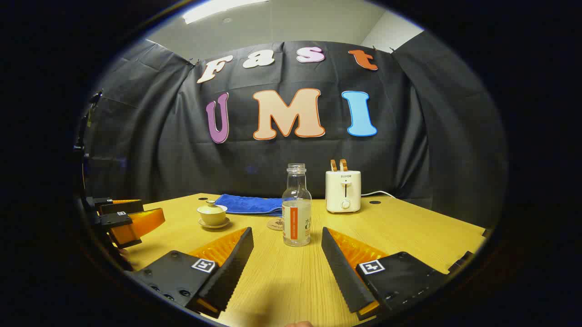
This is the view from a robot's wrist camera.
Q: How far back from the lens is the coaster at x=275, y=224?
A) 412 millimetres
B) 879 millimetres
C) 193 millimetres
A: A
Q: Camera-to-point at x=263, y=217 range?
A) 699 millimetres
B) 476 millimetres
A: B
Q: Has the toaster at x=343, y=190 got more than 1000 millimetres of space between it and the camera?
A) Yes
B) No
A: B
Q: So how far away from us is the point at x=290, y=221 in this picture?
A) 83 millimetres
B) 274 millimetres
C) 45 millimetres
D) 150 millimetres
A: B
